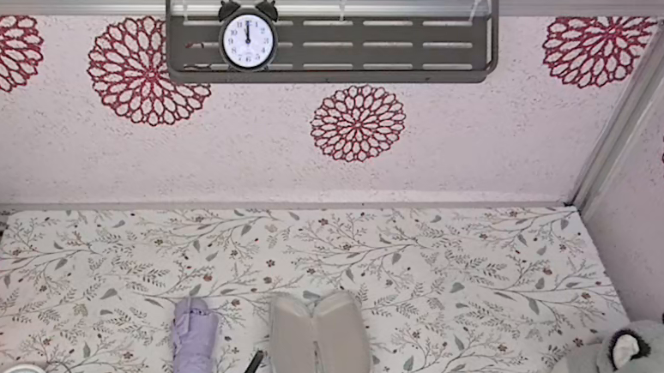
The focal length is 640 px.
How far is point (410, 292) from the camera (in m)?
1.114
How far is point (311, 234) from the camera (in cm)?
120.2
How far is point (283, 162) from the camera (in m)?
1.219
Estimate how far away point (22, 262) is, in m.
1.161
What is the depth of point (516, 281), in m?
1.129
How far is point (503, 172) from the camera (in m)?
1.242
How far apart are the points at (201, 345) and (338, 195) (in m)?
0.463
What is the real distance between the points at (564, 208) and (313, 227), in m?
0.493
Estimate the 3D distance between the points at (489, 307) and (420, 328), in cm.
13.3
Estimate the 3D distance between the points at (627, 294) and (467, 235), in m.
0.291
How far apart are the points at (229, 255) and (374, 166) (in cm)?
33.3
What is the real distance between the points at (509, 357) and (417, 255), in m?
0.246
